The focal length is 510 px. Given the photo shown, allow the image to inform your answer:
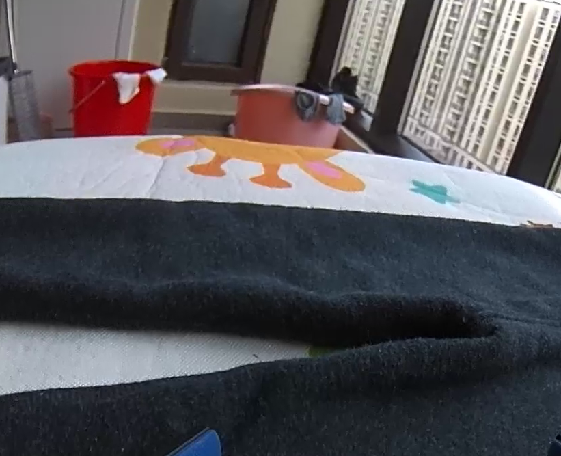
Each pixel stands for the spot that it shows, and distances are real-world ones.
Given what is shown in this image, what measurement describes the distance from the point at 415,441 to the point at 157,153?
0.311 meters

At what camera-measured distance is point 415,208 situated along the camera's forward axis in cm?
38.2

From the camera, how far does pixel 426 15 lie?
4.932 feet

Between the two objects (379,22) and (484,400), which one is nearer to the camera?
(484,400)

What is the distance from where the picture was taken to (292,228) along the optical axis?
0.284 metres

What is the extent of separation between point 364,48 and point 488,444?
2.005 m

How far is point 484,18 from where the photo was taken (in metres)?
1.279

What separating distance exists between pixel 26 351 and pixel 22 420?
0.041m

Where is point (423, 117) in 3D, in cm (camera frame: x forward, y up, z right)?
(156.4, 35.9, 43.9)

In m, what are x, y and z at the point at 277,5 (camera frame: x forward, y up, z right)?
(2.090, 0.968, -0.051)

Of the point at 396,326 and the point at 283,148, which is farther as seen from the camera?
the point at 283,148

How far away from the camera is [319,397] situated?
0.178 m

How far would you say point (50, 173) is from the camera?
1.130ft

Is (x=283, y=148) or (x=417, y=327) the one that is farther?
(x=283, y=148)

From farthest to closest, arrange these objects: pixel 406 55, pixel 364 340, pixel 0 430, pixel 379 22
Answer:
pixel 379 22
pixel 406 55
pixel 364 340
pixel 0 430

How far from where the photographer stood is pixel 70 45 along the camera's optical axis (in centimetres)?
187.5

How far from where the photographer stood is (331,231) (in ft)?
0.952

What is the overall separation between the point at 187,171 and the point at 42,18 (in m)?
1.856

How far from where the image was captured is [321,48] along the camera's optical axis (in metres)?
2.187

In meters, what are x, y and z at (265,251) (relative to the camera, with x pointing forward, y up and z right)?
(0.264, -0.012, -0.008)

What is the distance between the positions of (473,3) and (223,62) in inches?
45.99

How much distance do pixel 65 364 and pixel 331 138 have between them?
5.100 ft

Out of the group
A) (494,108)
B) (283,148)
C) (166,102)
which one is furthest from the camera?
(166,102)
